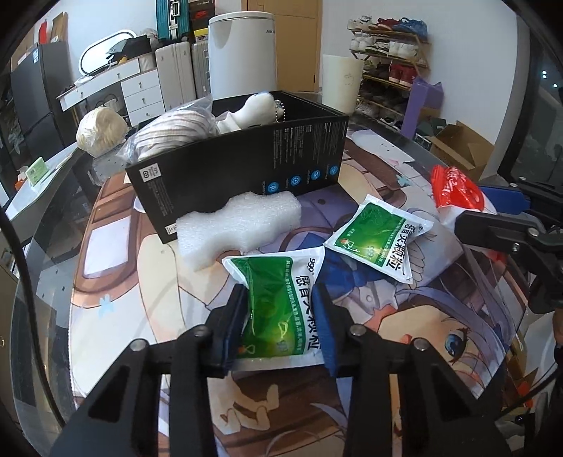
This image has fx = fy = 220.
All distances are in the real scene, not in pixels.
How far apart, point to point, are the spot at <234, 227> and the spot at <254, 188>? Reply in plain English.
The spot at <234, 227> and the spot at <254, 188> sit about 4.1 cm from each other.
Find which of the spot at <313, 391> and the spot at <376, 153> lies farther from the camera. Reply in plain English.
Of the spot at <313, 391> and the spot at <376, 153>, the one with the larger depth is the spot at <376, 153>.
Point to a green medicine packet, then give the depth in centimeters. Write not visible for anything that's not in the picture.
<278, 306>, 11.2 cm
depth from camera for the white foam block
Reply in plain English. Write not visible for anything that's not in the picture.
The camera sees the white foam block at a depth of 14.4 cm.
How much further from the camera does the spot at <116, 127> appear to be than the black box seen at <246, 169>? Reply in plain English. Write not visible for anything that's not in the picture.
Along the depth axis, the spot at <116, 127> lies beyond the black box seen at <246, 169> by 16.6 cm.
